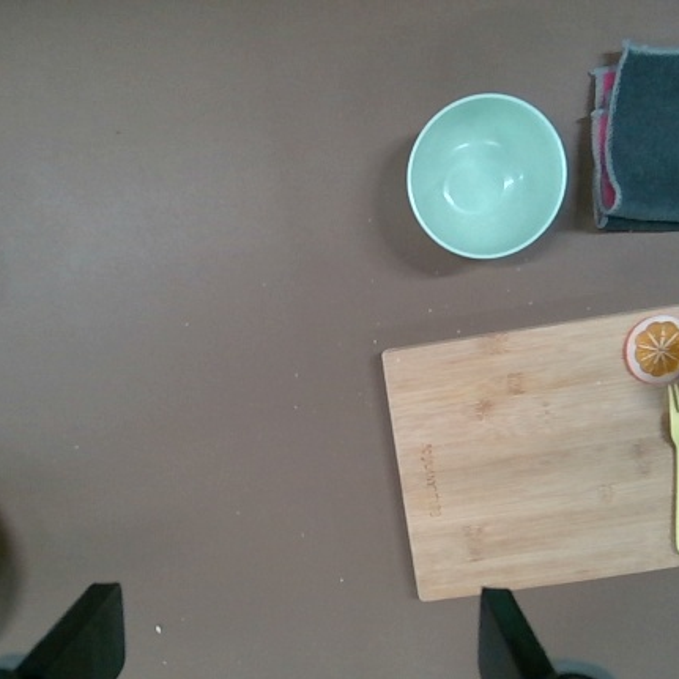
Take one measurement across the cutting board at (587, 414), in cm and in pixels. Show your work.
Actual size: about 23.7 cm
Endpoints: (574, 322), (610, 575)
Apparent size = sqrt((610 - 574)^2 + (575 - 322)^2) = 256 px
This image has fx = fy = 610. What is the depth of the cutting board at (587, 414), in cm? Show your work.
Depth = focal length * actual size / apparent size = 610 * 23.7 / 256 = 56.5 cm
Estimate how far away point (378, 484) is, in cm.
56.2
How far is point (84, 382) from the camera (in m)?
0.553
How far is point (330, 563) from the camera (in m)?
0.577
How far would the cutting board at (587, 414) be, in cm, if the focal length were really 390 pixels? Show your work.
Depth = focal length * actual size / apparent size = 390 * 23.7 / 256 = 36.1 cm
